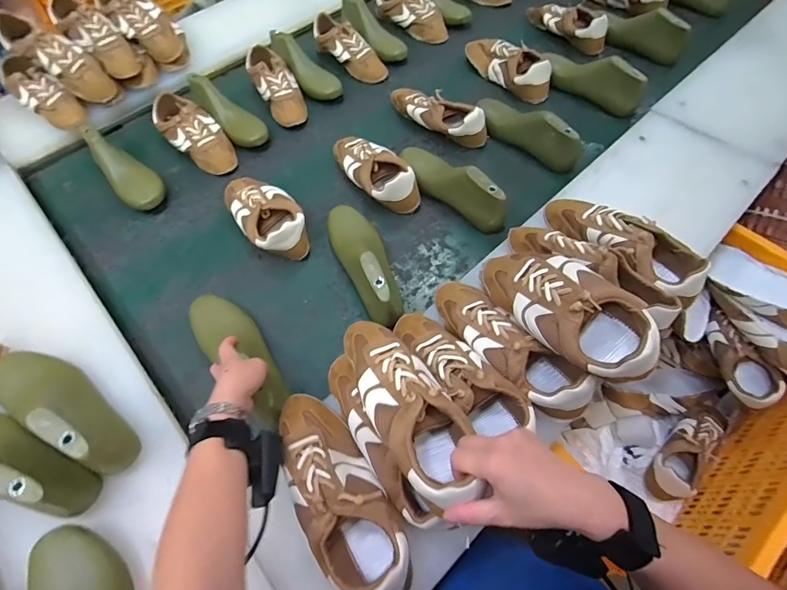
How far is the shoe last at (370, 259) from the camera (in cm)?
63.7
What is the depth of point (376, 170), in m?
0.716
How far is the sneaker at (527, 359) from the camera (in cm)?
51.4
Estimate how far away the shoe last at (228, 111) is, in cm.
86.0
